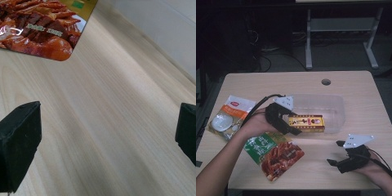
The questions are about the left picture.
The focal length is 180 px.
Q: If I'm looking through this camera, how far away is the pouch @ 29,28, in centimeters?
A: 20.3 cm
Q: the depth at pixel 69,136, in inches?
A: 5.6 in
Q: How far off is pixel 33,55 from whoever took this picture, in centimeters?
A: 19.0 cm
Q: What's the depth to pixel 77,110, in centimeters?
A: 15.4 cm
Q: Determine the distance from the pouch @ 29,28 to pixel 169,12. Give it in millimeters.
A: 150 mm
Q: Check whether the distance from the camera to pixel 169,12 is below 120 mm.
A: no
